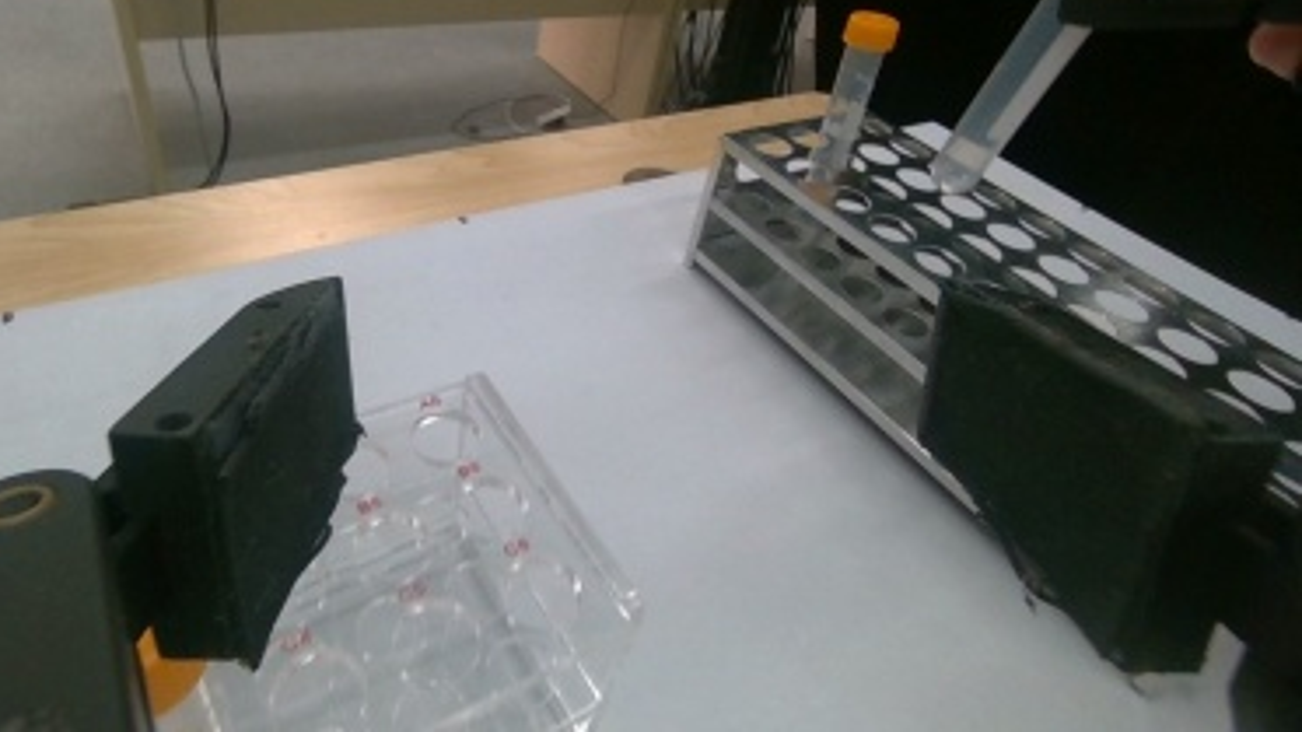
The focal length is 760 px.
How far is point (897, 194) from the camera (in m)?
0.32
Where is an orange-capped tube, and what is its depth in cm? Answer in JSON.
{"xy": [873, 29], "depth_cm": 32.6}
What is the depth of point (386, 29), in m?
2.40
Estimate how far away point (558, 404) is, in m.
0.30
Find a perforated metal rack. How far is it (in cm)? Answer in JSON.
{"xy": [834, 253], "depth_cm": 32.5}
